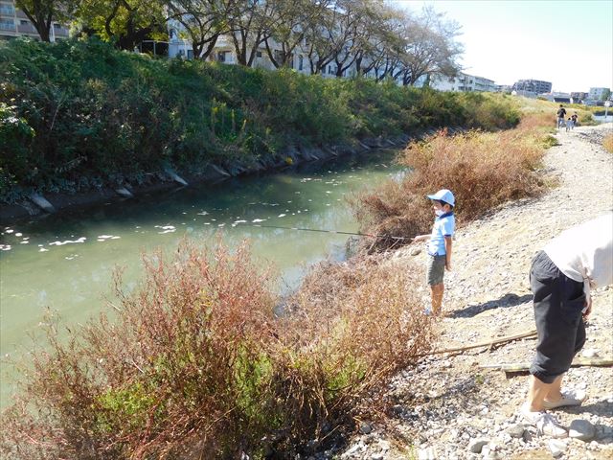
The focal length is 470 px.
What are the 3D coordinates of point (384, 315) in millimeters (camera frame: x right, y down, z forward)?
(629, 691, 3812)

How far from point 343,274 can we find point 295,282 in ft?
4.38

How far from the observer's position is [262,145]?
21172 mm

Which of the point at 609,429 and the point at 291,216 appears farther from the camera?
the point at 291,216

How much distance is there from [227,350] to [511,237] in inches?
250

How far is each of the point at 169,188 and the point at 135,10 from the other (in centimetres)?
1188

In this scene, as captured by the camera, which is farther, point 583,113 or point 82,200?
point 583,113

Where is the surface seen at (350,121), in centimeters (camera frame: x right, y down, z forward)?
(260, -647, 2817)

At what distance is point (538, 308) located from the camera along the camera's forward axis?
2850 mm

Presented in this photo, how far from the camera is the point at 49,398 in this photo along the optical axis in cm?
321

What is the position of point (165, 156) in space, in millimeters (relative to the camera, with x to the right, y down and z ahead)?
(-4937, -2560, 16531)

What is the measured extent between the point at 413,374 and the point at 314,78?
2727 cm

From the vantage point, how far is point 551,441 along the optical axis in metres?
2.82

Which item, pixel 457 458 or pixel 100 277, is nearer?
pixel 457 458

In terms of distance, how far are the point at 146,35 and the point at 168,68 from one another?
10493 millimetres

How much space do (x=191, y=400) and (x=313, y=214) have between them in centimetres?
1079

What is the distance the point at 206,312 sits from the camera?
10.4 ft

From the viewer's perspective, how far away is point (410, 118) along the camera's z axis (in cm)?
3503

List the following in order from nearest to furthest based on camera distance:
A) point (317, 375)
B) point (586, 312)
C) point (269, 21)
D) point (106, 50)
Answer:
point (586, 312)
point (317, 375)
point (106, 50)
point (269, 21)

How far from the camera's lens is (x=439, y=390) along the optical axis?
3752mm

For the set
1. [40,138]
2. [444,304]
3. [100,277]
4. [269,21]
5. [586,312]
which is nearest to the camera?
[586,312]

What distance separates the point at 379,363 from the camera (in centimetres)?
371

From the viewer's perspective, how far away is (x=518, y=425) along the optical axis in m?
3.03
